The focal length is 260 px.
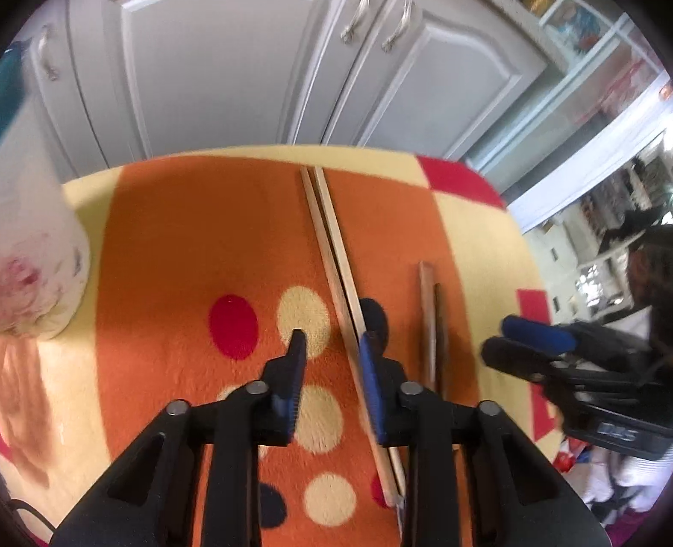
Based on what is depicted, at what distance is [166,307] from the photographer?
0.124 metres

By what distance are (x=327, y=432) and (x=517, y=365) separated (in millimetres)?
110

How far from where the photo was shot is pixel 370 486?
0.120 m

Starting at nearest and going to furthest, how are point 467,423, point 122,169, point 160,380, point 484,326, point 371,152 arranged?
1. point 467,423
2. point 160,380
3. point 122,169
4. point 484,326
5. point 371,152

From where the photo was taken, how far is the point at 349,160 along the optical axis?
204 millimetres

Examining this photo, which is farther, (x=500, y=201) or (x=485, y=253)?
(x=500, y=201)

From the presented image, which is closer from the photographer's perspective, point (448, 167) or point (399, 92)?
point (448, 167)

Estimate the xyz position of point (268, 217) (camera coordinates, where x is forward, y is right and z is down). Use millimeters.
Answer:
(163, -43, -36)

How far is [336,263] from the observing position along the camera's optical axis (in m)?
0.165

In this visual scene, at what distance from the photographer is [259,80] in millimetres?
317

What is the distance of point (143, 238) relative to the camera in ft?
0.429

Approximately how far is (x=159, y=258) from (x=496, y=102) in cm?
71.4

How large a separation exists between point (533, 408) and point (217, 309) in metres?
0.288

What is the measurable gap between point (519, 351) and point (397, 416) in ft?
0.301

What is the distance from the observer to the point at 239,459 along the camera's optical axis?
49mm

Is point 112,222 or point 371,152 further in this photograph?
point 371,152

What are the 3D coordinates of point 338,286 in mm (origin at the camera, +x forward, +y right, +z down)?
(157, 1, 7)

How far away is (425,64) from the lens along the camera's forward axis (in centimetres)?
34.3

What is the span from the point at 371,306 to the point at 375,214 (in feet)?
0.230

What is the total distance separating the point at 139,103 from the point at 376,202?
0.396m

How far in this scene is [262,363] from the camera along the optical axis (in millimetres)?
131

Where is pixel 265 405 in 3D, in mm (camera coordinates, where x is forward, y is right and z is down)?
(74, -22, 42)

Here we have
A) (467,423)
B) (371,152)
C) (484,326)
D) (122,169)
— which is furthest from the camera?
(371,152)
